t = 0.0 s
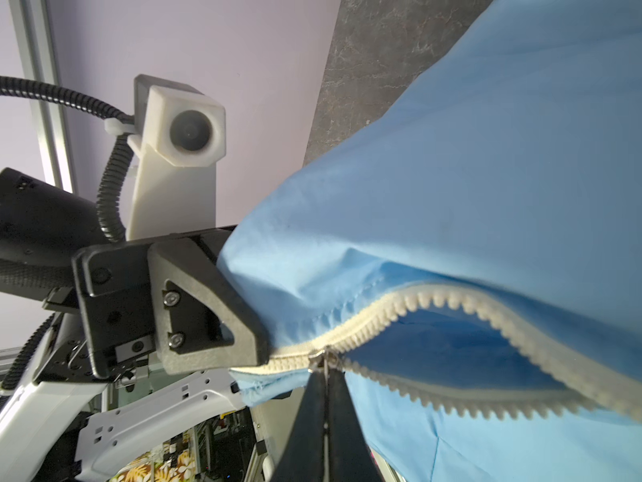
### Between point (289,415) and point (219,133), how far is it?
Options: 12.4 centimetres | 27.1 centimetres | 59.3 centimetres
12.4 centimetres

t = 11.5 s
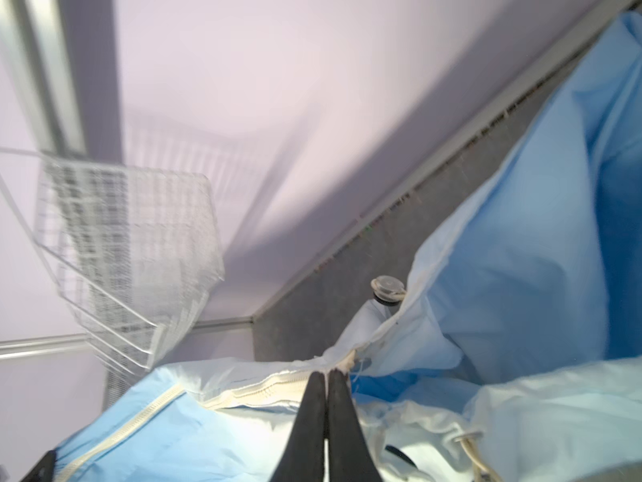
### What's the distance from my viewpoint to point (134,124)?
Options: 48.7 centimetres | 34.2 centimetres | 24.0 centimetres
24.0 centimetres

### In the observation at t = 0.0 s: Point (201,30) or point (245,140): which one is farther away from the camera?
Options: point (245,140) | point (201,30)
point (245,140)

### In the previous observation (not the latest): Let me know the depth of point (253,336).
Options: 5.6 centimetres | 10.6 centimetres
10.6 centimetres

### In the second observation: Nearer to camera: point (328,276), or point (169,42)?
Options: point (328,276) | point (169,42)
point (169,42)

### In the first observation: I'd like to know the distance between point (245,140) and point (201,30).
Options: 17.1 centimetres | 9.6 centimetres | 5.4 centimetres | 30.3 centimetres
17.1 centimetres

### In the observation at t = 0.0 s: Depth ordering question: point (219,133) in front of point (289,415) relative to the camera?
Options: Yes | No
No

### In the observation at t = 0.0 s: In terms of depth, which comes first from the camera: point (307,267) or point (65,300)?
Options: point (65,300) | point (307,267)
point (307,267)

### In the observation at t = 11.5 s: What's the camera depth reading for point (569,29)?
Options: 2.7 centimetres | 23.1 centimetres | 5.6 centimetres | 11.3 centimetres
23.1 centimetres

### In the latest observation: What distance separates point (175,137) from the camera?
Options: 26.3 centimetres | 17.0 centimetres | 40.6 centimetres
26.3 centimetres

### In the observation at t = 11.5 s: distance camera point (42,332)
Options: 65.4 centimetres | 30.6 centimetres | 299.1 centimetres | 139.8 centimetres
65.4 centimetres

